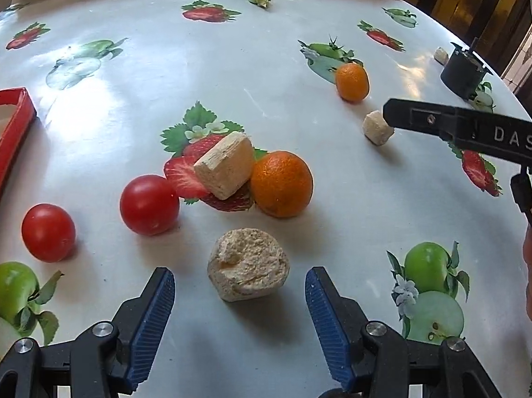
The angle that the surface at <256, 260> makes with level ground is 3 deg.
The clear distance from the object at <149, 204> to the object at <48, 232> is 2.8 cm.
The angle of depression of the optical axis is 56 deg.
